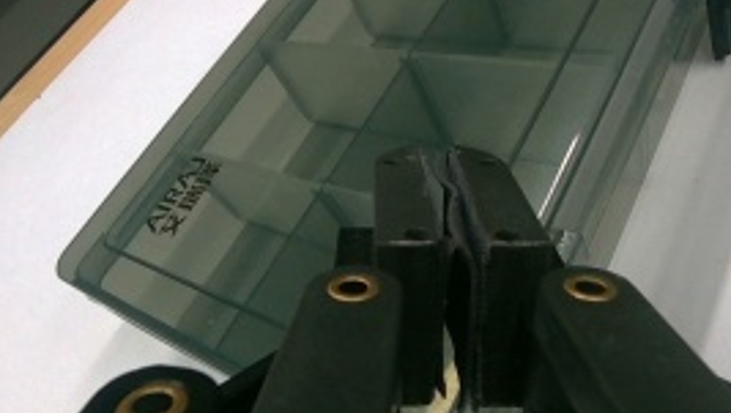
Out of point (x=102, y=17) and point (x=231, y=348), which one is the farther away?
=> Point (x=102, y=17)
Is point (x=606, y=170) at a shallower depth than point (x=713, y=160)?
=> Yes
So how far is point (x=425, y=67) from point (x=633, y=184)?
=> About 6.5 centimeters
